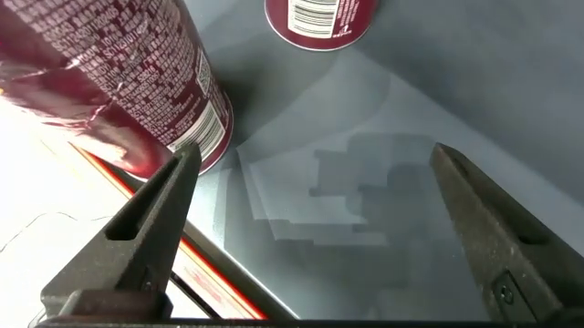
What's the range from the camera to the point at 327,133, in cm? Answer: 17.2 cm
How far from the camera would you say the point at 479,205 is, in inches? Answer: 3.5 in
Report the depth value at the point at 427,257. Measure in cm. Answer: 15.5 cm
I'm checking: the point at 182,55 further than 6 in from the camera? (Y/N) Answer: N
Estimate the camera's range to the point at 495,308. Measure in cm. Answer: 8.1 cm
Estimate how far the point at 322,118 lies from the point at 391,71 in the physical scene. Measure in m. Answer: 0.055 m
